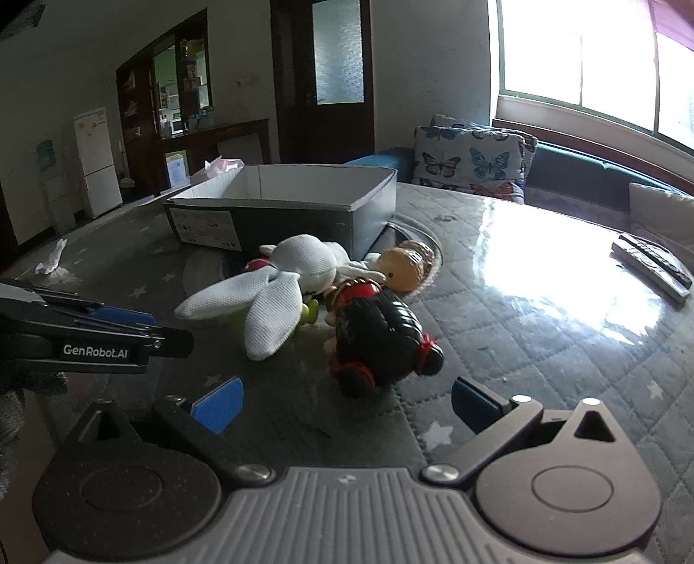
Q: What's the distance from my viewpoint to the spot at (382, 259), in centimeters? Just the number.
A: 29.9
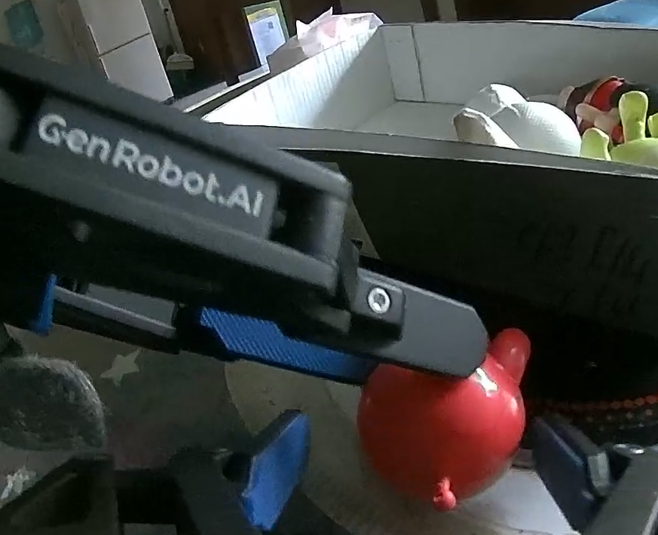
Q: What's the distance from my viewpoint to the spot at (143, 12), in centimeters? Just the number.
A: 390.0
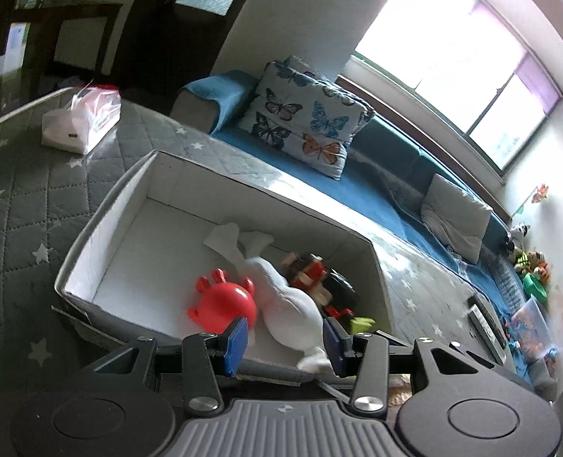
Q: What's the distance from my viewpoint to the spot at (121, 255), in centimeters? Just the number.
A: 23.7
